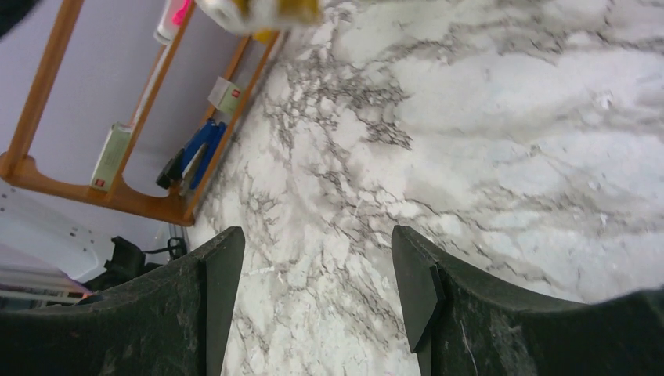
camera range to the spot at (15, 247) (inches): 17.4
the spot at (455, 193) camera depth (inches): 9.9
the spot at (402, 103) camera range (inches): 12.8
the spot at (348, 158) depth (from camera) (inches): 14.3
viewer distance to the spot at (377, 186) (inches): 12.5
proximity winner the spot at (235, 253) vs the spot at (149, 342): spot at (149, 342)
